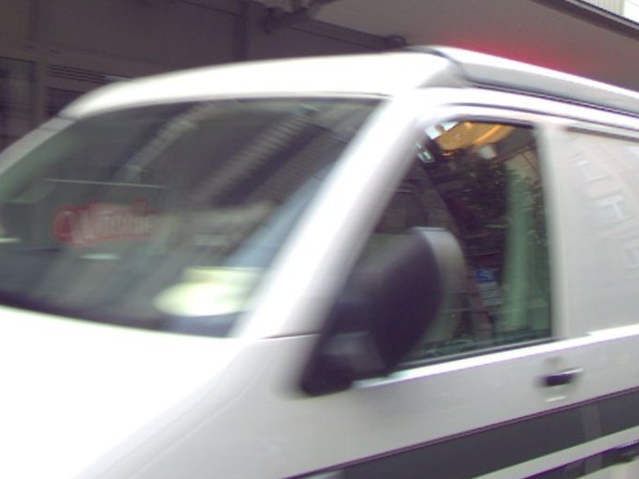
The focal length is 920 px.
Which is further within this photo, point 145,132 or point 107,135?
point 145,132

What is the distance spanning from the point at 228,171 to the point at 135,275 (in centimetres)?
37

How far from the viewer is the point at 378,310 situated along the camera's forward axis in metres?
2.94

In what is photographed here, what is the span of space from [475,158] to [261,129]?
0.57 m

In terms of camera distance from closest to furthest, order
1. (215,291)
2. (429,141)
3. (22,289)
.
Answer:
(22,289) → (429,141) → (215,291)

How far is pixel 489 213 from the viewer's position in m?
2.59

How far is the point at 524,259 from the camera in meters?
2.66

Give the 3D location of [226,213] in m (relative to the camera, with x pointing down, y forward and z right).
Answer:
(-0.06, 2.03, -0.21)

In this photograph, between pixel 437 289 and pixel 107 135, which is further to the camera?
pixel 107 135

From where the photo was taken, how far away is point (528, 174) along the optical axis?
2.86 m

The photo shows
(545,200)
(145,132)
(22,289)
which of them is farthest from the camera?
(145,132)

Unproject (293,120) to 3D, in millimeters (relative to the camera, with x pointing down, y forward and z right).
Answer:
(-271, 2193, -66)

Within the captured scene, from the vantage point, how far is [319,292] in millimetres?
3153

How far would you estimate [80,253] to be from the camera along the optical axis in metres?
2.36

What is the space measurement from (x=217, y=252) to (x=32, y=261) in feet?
2.36

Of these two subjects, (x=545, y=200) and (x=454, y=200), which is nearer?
(x=454, y=200)

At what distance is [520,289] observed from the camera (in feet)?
8.81

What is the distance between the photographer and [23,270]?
2097 mm

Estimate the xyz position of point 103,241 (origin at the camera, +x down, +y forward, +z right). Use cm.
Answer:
(1, 226, -54)

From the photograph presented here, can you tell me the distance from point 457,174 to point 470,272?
567 millimetres

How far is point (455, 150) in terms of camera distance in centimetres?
251

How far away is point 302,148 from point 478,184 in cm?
45

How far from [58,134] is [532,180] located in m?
1.46
